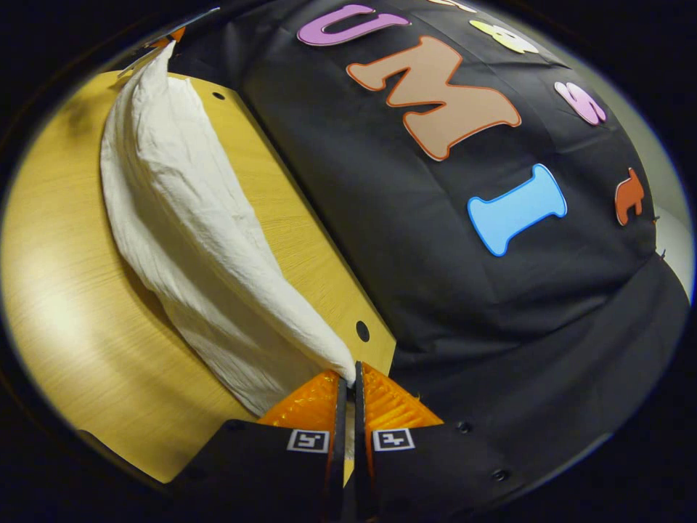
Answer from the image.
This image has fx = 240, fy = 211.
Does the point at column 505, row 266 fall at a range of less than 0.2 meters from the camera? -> No.
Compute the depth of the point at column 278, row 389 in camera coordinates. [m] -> The estimated depth of the point at column 278, row 389 from the camera is 0.146 meters.
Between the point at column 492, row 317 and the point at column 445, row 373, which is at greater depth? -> Depth comparison of the point at column 492, row 317 and the point at column 445, row 373: the farther is the point at column 445, row 373.
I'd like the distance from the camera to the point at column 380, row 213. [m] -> The point at column 380, row 213 is at a depth of 0.511 meters.
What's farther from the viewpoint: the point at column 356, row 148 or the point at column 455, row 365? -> Comparing the point at column 455, row 365 and the point at column 356, row 148, the more distant object is the point at column 455, row 365.
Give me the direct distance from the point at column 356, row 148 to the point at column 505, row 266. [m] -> The 3D distance between the point at column 356, row 148 and the point at column 505, row 266 comes to 0.481 meters.
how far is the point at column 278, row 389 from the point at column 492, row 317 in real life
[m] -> The real-world distance between the point at column 492, row 317 and the point at column 278, row 389 is approximately 0.596 meters.
